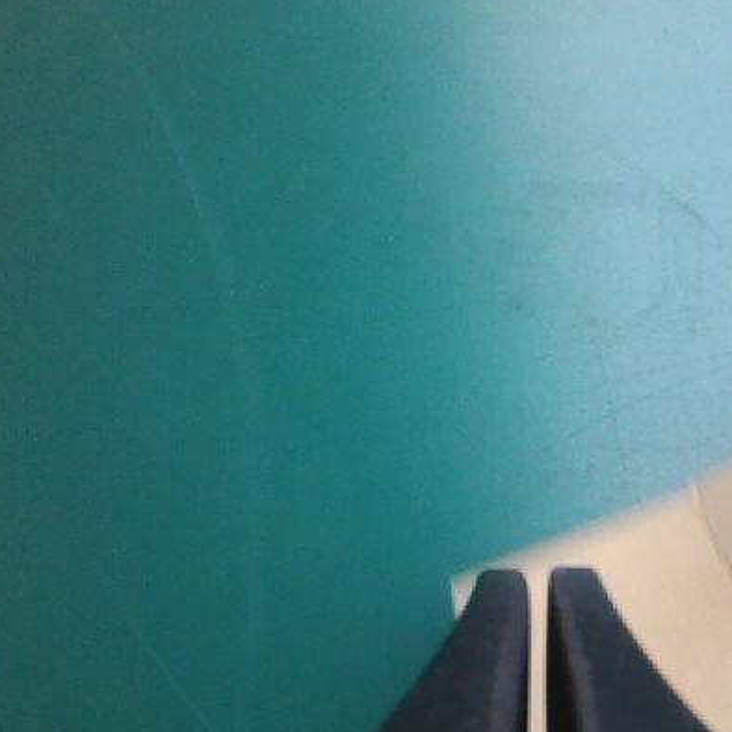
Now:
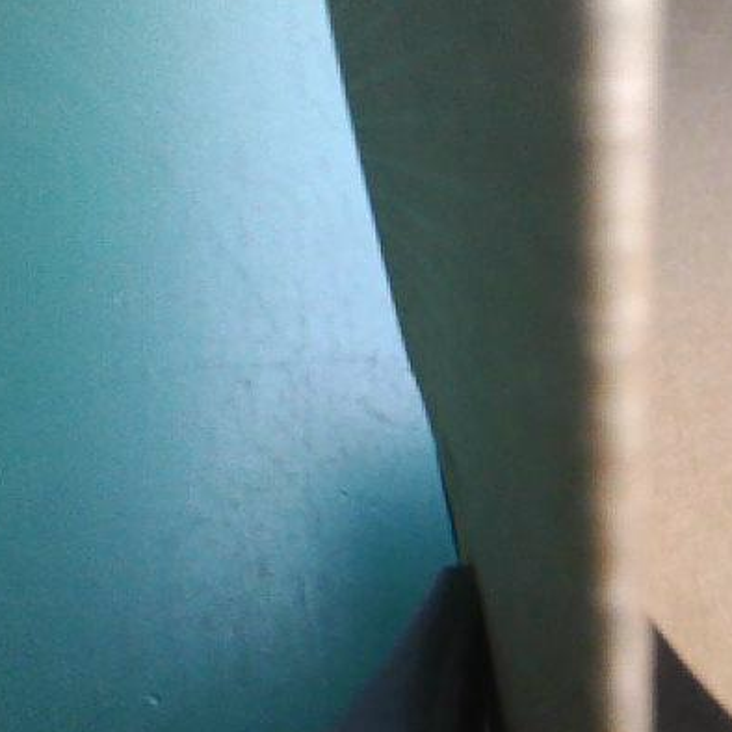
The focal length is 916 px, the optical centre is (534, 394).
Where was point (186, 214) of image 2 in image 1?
out of view
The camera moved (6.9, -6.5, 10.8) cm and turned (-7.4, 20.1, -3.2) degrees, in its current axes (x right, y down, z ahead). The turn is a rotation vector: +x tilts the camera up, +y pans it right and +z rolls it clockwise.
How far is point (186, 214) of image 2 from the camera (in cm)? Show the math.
Match in image 1: out of view, so can't triangulate
Depth ≈ 27.2 cm
